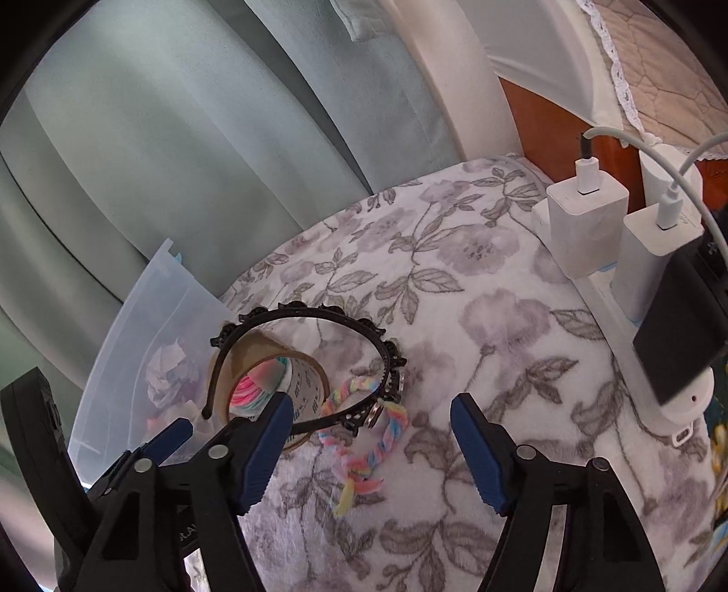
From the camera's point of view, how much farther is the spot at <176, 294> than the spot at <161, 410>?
1.9 inches

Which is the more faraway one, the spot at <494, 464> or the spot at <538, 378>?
the spot at <538, 378>

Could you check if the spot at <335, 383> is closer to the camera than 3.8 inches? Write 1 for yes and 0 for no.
0

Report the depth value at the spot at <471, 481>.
5.0 inches

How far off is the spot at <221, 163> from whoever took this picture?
11.3 inches

